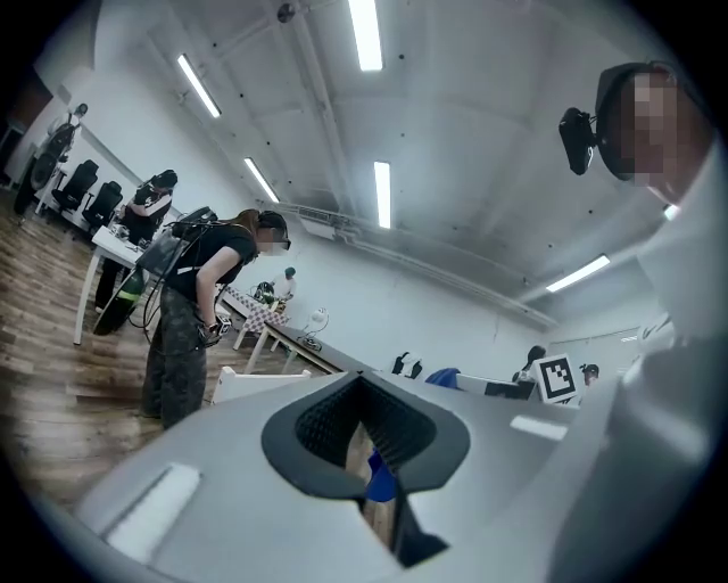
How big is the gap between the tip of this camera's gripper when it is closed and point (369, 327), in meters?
3.481

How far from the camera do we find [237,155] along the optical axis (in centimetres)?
294.5

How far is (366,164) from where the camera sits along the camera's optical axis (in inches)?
103.94

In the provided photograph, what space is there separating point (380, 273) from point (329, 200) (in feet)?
6.869

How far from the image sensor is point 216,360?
1587mm

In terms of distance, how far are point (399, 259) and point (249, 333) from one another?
345.0 cm

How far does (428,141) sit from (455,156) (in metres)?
0.455

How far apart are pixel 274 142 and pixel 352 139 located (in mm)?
1601

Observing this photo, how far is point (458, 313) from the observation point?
10.985 ft

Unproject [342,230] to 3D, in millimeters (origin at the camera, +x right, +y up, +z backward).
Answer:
(-339, 1271, -3715)

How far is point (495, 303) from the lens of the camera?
3293 mm

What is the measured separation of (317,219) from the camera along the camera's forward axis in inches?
145.73

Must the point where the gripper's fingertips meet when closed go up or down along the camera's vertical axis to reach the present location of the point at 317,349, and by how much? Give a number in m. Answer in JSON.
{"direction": "down", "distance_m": 0.559}

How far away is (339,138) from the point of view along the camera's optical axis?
2088 millimetres

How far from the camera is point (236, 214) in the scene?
3.839 m

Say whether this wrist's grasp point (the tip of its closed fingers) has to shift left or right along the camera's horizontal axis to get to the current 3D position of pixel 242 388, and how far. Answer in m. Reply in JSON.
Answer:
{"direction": "left", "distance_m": 0.311}

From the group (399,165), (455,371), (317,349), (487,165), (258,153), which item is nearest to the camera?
(455,371)

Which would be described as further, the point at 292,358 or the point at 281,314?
the point at 281,314

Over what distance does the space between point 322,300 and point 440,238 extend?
3.050 meters

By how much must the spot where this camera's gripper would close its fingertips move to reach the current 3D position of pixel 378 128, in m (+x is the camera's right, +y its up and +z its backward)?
(0.287, 2.390, -1.860)

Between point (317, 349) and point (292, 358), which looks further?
point (292, 358)

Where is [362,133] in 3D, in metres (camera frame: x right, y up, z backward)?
(0.065, 2.366, -2.120)

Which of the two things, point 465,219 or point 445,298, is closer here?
point 465,219

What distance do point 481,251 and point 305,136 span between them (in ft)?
13.875

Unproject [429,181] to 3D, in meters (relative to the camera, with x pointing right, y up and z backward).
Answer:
(1.209, 1.798, -2.523)

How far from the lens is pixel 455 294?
3491 mm

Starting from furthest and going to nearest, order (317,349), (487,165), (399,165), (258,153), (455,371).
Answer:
(258,153)
(399,165)
(487,165)
(317,349)
(455,371)
